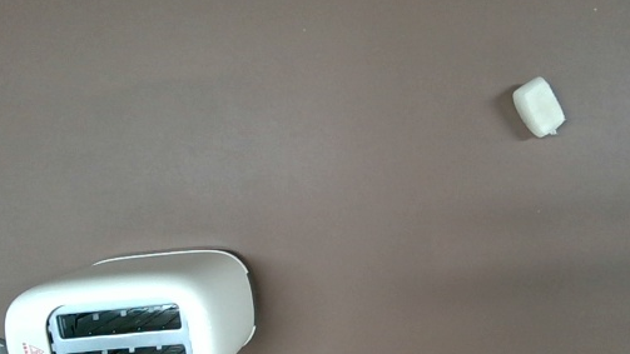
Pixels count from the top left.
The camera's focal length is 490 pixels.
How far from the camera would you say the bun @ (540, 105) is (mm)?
549mm

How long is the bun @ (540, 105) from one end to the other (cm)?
6.7cm

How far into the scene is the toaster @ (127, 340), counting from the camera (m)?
0.503m

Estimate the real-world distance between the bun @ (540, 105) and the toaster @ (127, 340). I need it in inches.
20.4in

